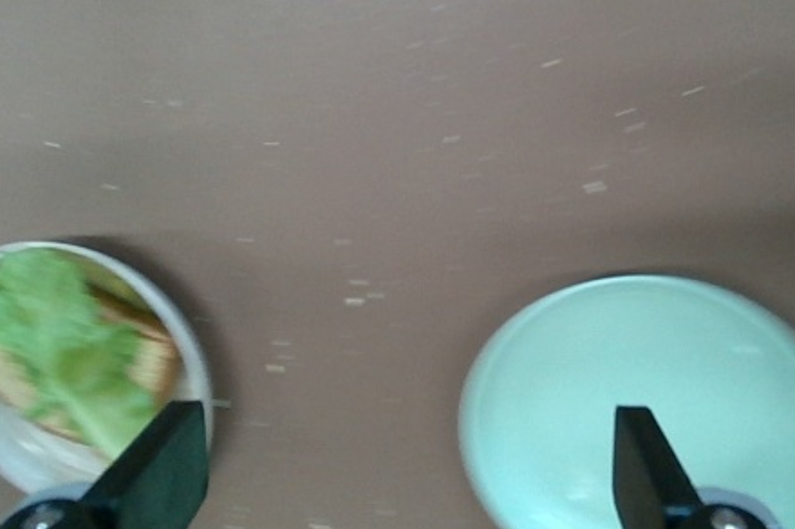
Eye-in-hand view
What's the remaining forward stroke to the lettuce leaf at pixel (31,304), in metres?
Along where the gripper points, the separation between its tips and the lettuce leaf at pixel (31,304) is 0.284 m.
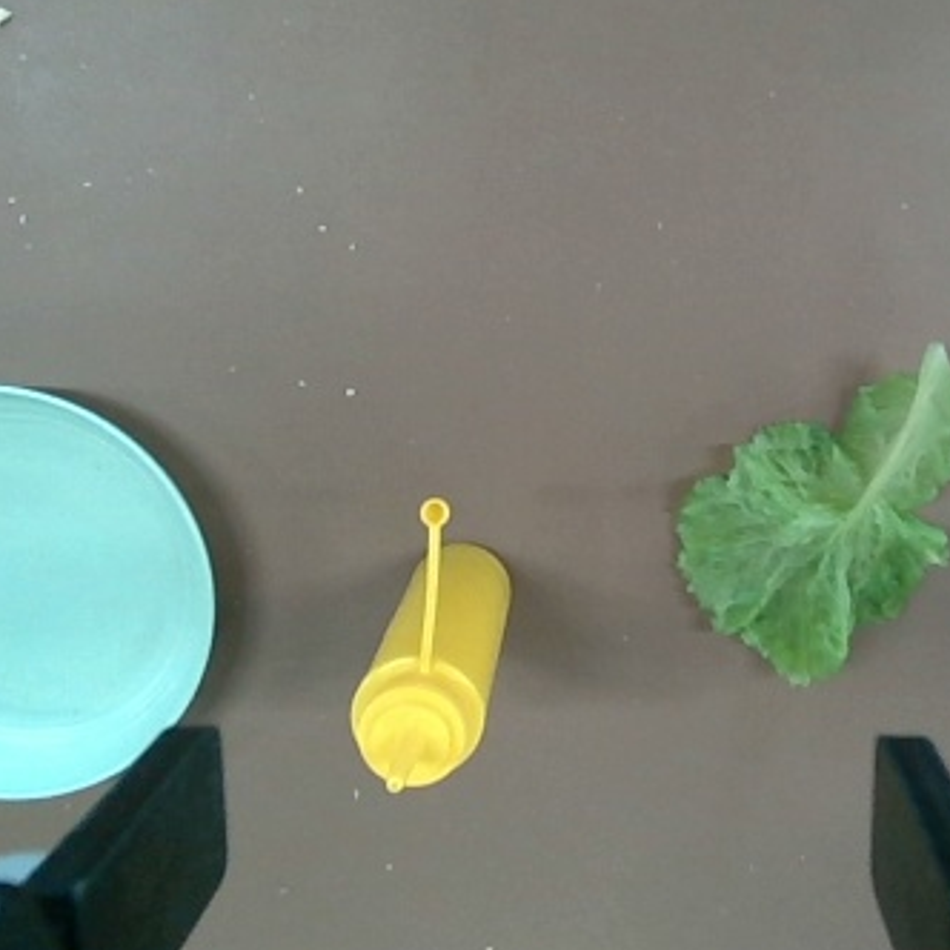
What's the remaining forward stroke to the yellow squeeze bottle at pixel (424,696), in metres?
Along where the gripper points, the separation between its tips and the yellow squeeze bottle at pixel (424,696) is 0.215 m.
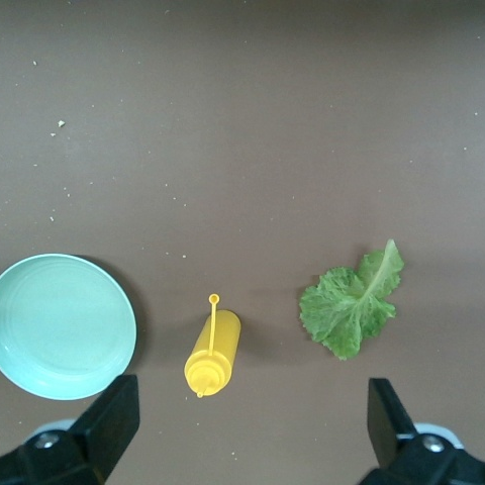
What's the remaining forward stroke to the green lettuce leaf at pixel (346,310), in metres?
Along where the gripper points, the separation between its tips and the green lettuce leaf at pixel (346,310) is 0.350 m.
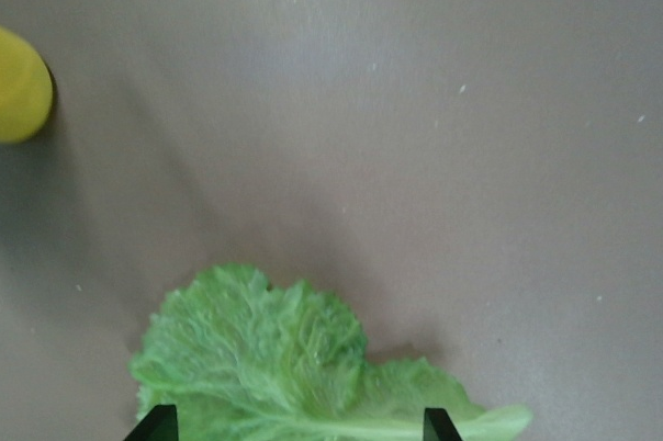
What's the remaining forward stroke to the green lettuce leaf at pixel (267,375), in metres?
Along where the gripper points, the separation between its tips and the green lettuce leaf at pixel (267,375) is 0.025 m.
